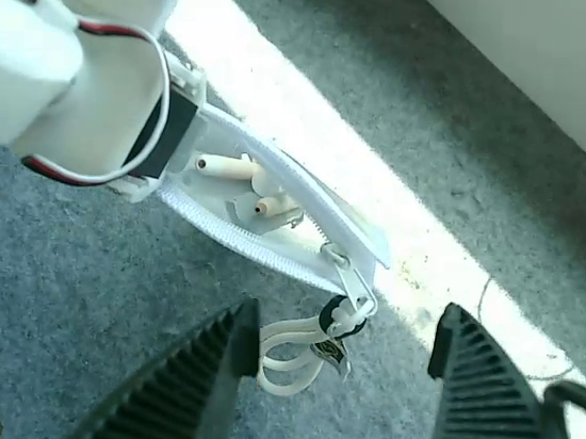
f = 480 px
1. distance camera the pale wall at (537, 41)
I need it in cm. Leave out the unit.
43
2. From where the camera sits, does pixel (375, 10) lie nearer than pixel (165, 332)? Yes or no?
no
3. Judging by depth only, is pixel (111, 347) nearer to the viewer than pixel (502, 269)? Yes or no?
yes
